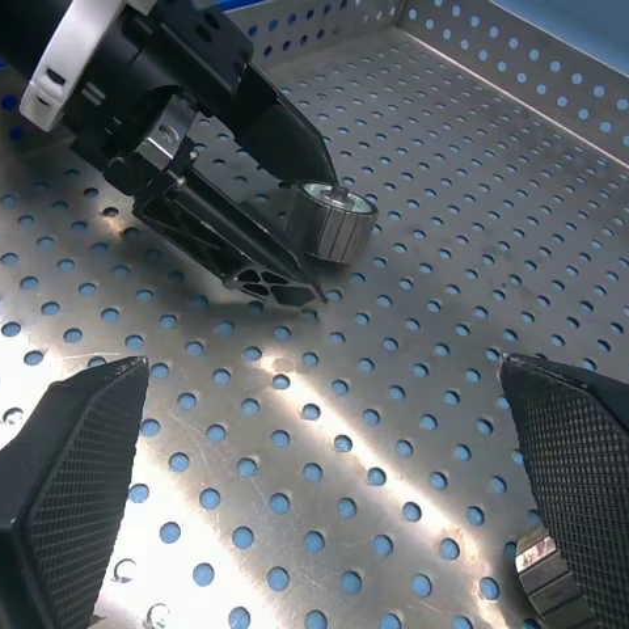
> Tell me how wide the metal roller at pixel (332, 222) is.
3.4cm
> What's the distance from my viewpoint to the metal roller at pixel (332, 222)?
20.9cm
